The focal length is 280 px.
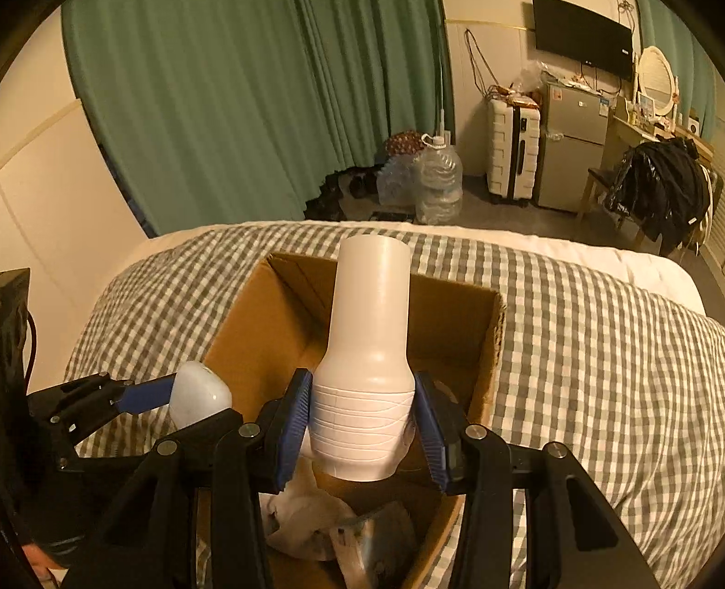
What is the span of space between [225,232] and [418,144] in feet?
5.718

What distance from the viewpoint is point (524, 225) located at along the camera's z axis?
4.565ft

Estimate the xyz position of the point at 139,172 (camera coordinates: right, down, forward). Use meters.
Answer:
(-0.727, -0.406, 0.652)

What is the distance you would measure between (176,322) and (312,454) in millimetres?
318

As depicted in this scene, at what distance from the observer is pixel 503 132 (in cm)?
119.7

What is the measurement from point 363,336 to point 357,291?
16 millimetres

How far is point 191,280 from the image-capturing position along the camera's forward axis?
358 mm

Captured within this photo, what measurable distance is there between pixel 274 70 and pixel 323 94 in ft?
1.792

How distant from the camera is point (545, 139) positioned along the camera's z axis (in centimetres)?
115.6

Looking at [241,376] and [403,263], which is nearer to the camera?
[403,263]

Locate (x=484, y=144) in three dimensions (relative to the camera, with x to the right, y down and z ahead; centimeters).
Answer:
(83.3, -104.0, 163.2)

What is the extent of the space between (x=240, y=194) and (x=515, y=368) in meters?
1.283

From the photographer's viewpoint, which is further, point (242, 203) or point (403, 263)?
point (242, 203)

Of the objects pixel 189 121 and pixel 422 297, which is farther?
pixel 189 121

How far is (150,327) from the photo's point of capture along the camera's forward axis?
300 mm

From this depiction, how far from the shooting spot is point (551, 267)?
0.881ft

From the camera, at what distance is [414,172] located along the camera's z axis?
1395 mm

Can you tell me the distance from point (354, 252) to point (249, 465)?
0.268 feet

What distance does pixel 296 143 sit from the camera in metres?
1.541

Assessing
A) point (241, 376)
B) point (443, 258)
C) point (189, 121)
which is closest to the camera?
point (241, 376)

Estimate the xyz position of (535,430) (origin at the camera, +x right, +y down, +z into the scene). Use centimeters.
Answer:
(14.6, 11.3, 18.7)

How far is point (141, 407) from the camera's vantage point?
0.127 metres

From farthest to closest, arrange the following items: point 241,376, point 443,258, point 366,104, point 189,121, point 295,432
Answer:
point 366,104 > point 189,121 > point 443,258 > point 241,376 > point 295,432
